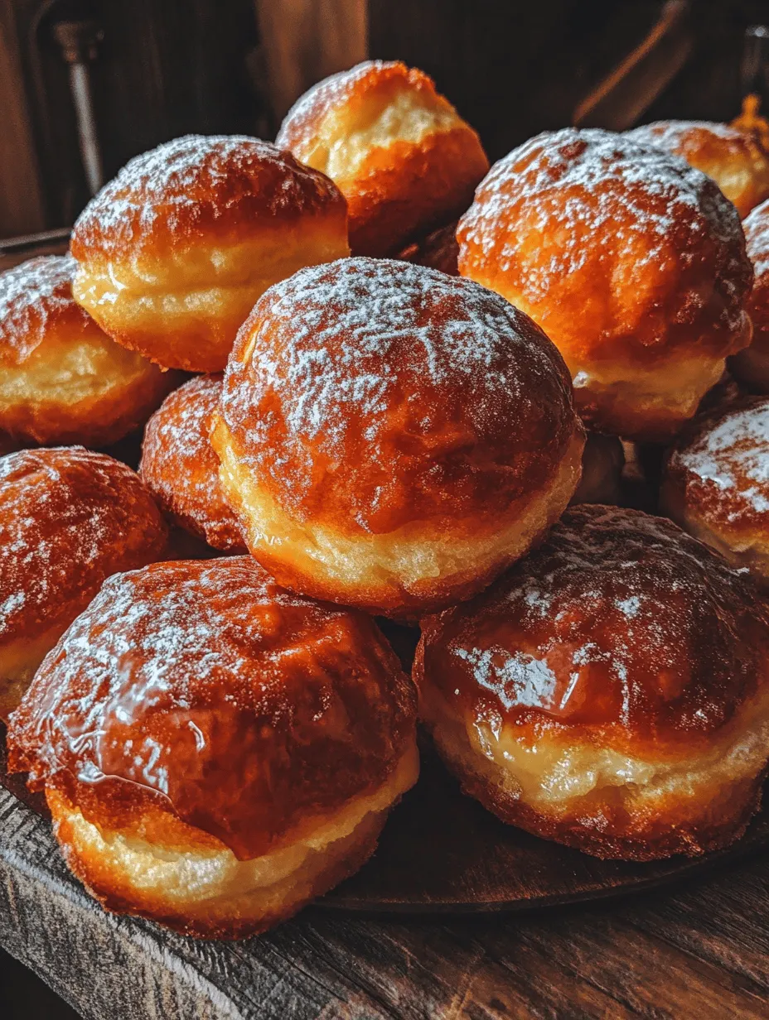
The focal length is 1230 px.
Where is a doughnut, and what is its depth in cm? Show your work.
Position in the image: (216, 746)
Endpoints: (8, 743), (416, 746)
Span in the image = √((416 − 8)² + (746 − 743)²) = 408 px
Physical span ≈ 8.3 cm
Distance from the camera = focal length × physical span ÷ span in the image = 1230 × 8.3 ÷ 408 = 25.0 cm
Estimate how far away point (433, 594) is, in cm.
27.1
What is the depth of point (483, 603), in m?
0.285
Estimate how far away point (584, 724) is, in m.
0.263
